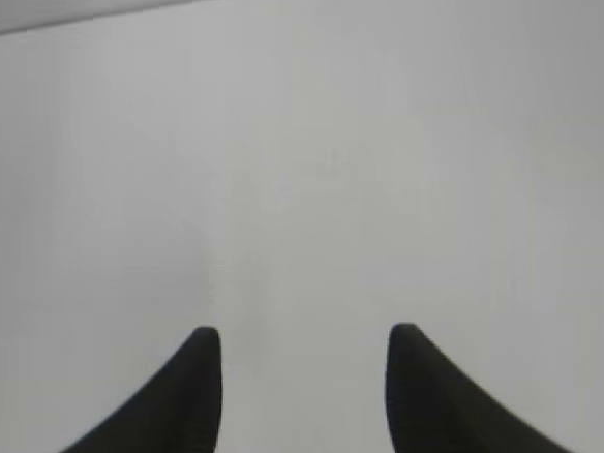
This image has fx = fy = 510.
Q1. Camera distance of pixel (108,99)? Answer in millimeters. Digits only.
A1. 312

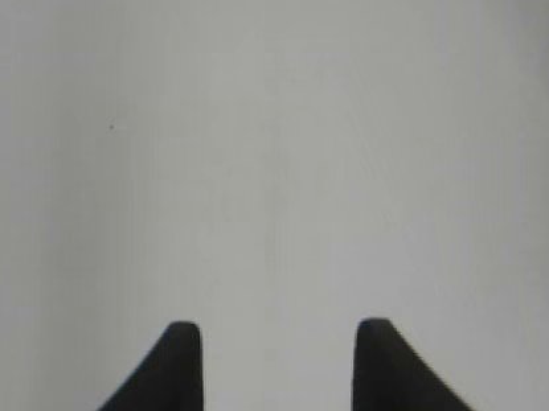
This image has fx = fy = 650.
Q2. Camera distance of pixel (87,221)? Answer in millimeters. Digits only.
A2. 398

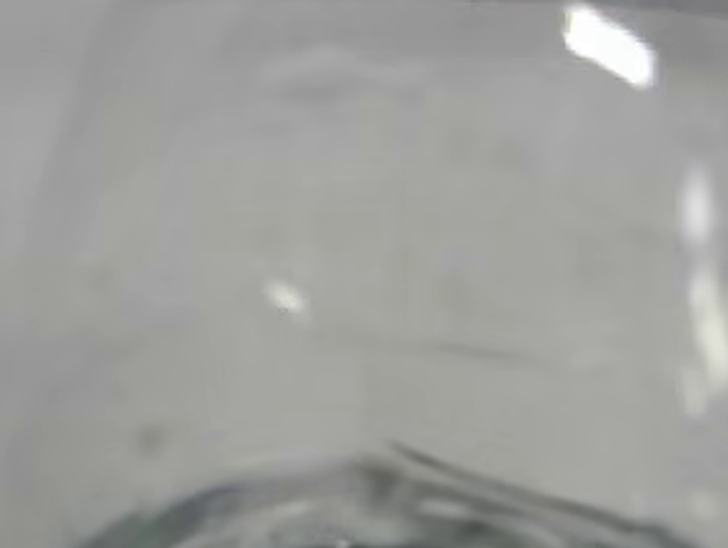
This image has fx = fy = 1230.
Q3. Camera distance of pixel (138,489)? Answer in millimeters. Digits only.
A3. 253

